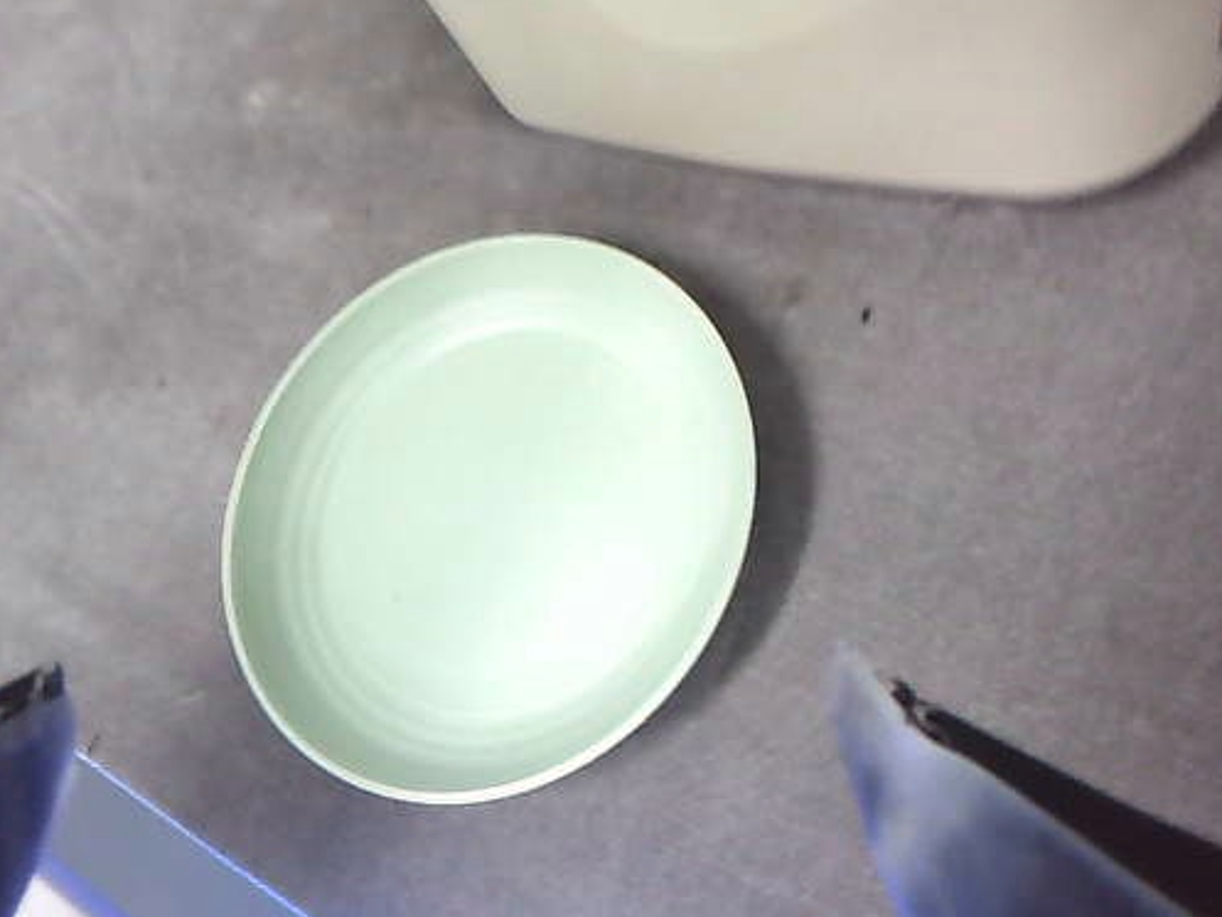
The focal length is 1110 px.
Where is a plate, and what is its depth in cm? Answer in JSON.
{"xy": [492, 517], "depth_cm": 38.7}
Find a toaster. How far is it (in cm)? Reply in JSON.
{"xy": [815, 20], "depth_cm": 28.4}
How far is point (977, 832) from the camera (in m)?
0.10
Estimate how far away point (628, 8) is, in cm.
31.3
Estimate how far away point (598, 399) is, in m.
0.38
